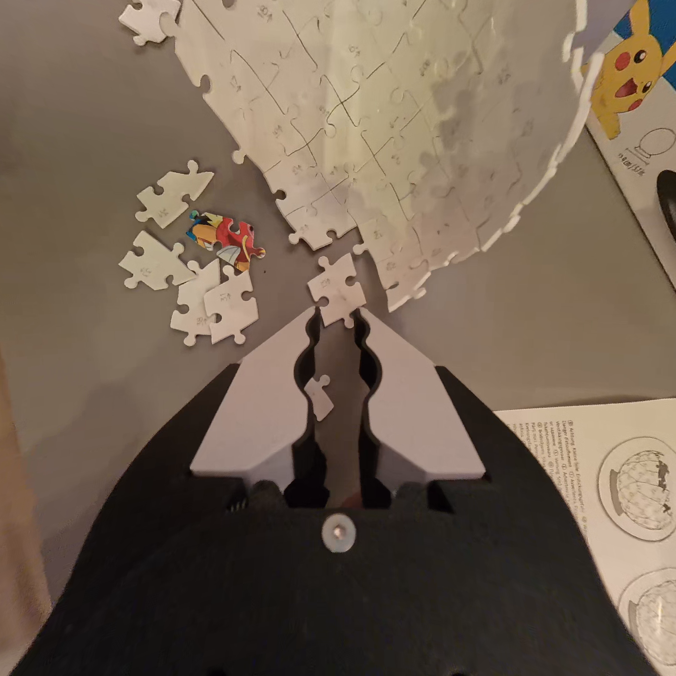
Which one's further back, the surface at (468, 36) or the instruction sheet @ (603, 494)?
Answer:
the instruction sheet @ (603, 494)
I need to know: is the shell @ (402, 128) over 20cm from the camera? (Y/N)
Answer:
N
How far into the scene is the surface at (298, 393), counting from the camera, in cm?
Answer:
around 8.3cm
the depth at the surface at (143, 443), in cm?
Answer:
around 15.0cm
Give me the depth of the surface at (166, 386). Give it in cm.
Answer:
around 15.2cm
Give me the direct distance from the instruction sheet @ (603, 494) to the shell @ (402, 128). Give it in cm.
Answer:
around 20.7cm
